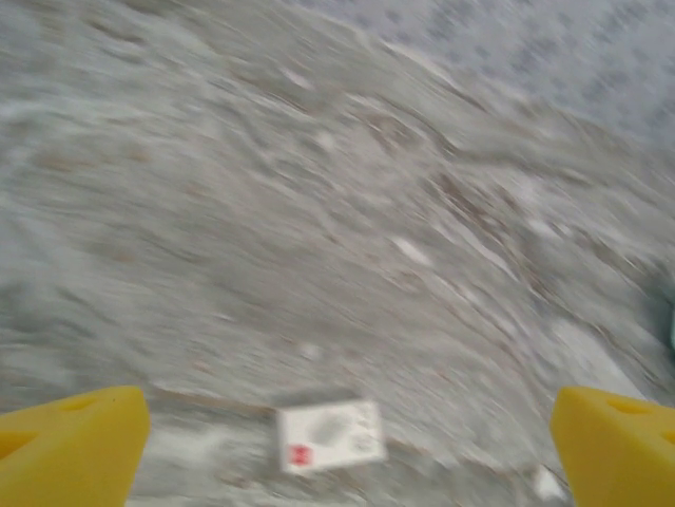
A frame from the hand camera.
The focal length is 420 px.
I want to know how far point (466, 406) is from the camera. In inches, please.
approximately 10.7in

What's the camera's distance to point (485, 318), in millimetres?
approximately 312mm

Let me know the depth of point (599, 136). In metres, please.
approximately 0.520m

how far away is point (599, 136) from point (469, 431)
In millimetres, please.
approximately 441mm

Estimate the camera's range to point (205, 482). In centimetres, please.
approximately 19.9cm

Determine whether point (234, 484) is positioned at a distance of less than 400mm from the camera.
yes

